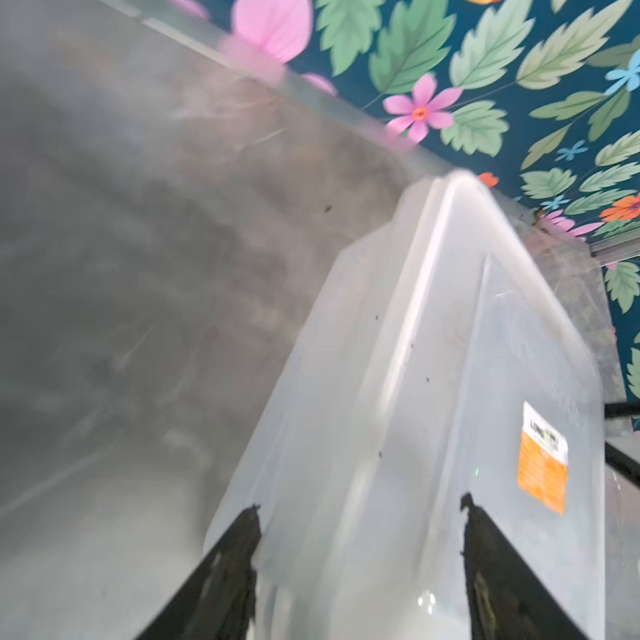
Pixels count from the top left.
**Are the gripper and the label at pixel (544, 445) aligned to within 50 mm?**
no

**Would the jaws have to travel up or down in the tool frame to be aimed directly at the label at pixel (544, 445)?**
down

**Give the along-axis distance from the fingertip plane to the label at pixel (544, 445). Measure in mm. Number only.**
73

